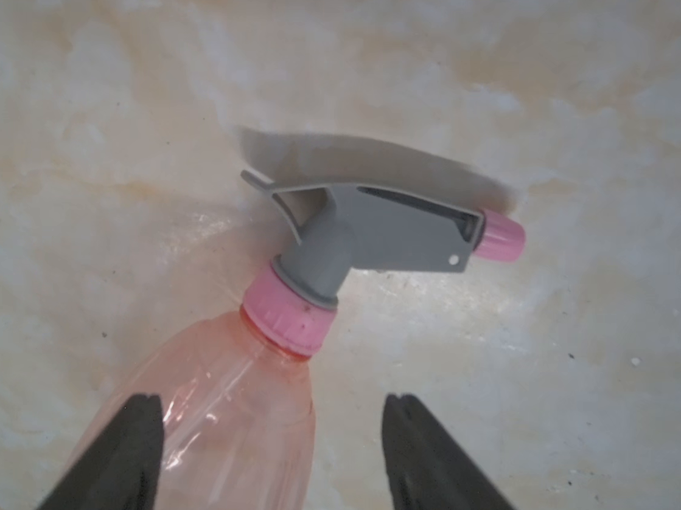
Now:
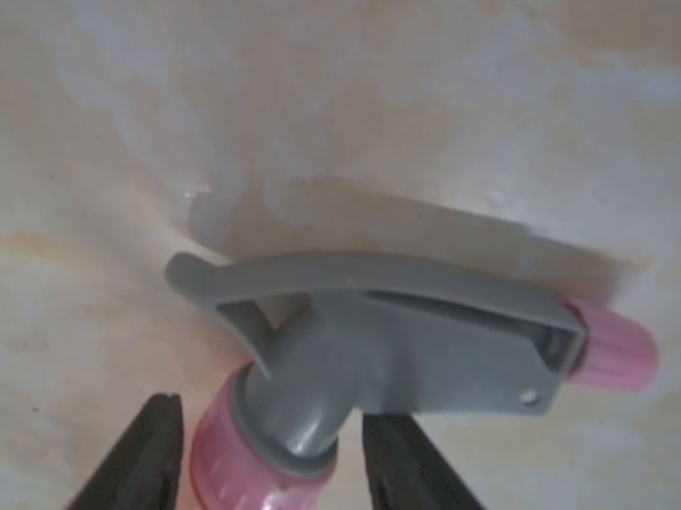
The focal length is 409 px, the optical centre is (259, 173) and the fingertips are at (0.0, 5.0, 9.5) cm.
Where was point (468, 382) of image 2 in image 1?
[419, 249]
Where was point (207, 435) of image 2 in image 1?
[254, 289]
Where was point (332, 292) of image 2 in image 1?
[341, 188]
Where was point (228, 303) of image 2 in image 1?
[280, 193]
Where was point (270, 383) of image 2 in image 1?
[301, 247]
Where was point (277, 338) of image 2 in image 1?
[302, 228]
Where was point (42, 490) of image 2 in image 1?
[83, 423]
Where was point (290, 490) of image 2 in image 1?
[311, 312]
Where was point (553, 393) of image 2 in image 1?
[467, 258]
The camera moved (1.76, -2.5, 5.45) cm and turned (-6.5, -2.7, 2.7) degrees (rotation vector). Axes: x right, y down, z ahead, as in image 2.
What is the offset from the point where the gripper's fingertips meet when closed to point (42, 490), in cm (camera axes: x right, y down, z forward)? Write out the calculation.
Match in image 1: (83, 423)
Lens distortion: small
Without the rotation = (83, 423) rotated by (6.5, 2.7, -2.7) degrees = (125, 366)
Shift in y = 366 - 490 = -124 px
Pixels from centre = 366 - 173 = 193 px
Depth = (focal length × move down - pixels from centre × move ahead) / shift = (409 × (-2.5) - 193 × 5.45) / (-124) = (-1022.5 - 1051.85) / (-124) = -2074.35 / (-124) = 16.7 cm
Right of the camera ≈ -9.0 cm
Down from the camera ≈ 12.1 cm
Offset = (right, down, depth) - fingertips = (-9.0, 12.1, 16.7) - (0.0, 5.0, 9.5) = (-9.0, 7.1, 7.2) cm
Between the fingers? no
